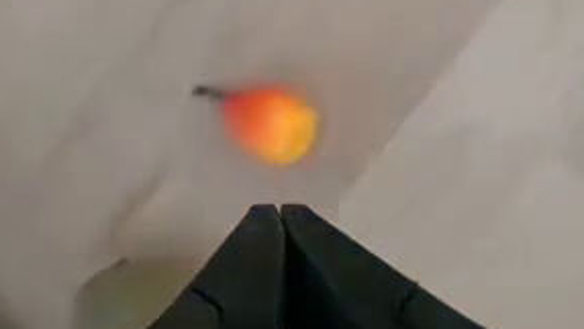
Out of the surface at 260,276 and the surface at 493,62, which one is the farther away?
the surface at 493,62
does the camera sit more than 450 mm from the surface at 531,319
no
Compare the depth of the surface at 368,268 and the surface at 572,45; which is closer to the camera?
the surface at 368,268
The surface at 388,64 — depth? Report lengths in mm.
~253 mm
What distance separates the surface at 493,62 from the surface at 388,64? Report lengths in mm.
~37 mm
What's the range from the camera to the surface at 529,229? Report lengths in mm.
~251 mm
